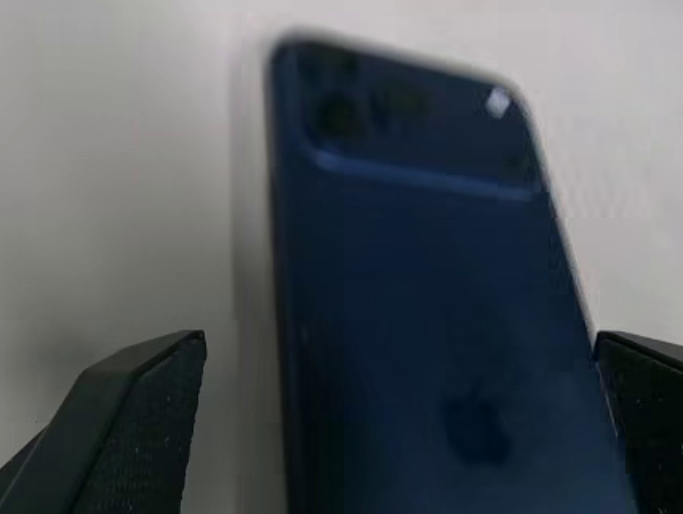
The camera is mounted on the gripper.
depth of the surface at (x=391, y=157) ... 150 mm
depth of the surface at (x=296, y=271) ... 129 mm
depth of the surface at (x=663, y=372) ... 81 mm
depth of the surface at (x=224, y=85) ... 154 mm
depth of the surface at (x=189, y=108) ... 148 mm
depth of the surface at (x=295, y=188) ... 140 mm
